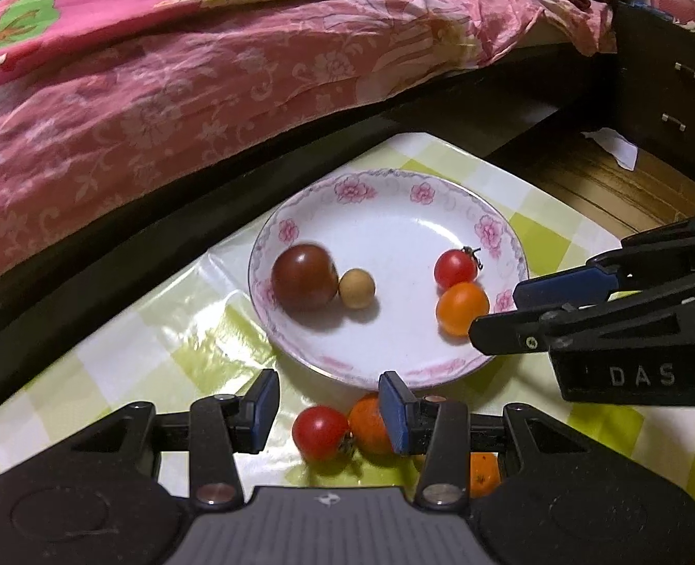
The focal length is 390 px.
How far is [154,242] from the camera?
260 millimetres

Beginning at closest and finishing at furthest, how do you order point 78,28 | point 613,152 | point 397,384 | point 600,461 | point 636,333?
point 600,461 < point 636,333 < point 397,384 < point 78,28 < point 613,152

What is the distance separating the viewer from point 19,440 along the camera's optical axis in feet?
0.601

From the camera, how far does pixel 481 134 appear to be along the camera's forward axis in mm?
530

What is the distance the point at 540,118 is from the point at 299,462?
0.798 m

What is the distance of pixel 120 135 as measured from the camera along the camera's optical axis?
0.213 metres

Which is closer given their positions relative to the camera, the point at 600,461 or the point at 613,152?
the point at 600,461

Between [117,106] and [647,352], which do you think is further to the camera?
[117,106]

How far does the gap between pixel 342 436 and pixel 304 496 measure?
0.449 ft

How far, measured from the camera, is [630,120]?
3.207ft

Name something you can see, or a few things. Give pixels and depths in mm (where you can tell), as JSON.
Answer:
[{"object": "small tan fruit", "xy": [356, 288], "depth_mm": 239}, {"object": "white floral plate", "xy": [392, 220], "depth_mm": 301}, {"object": "dark cabinet", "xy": [677, 102]}, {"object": "green-and-white checked cloth", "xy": [160, 339], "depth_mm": 243}, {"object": "red cherry tomato", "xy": [456, 268], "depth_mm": 243}, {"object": "orange fruit", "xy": [369, 425], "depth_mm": 187}]

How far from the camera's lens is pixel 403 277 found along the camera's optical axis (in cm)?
26.9

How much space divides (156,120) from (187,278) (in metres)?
0.120

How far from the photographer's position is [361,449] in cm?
20.2

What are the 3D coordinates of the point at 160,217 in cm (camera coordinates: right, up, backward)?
(-14.0, 4.9, -26.2)

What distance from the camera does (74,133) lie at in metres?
0.192

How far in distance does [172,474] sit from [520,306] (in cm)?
21.8

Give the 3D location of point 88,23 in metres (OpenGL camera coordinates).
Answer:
(-0.188, 0.194, -0.187)
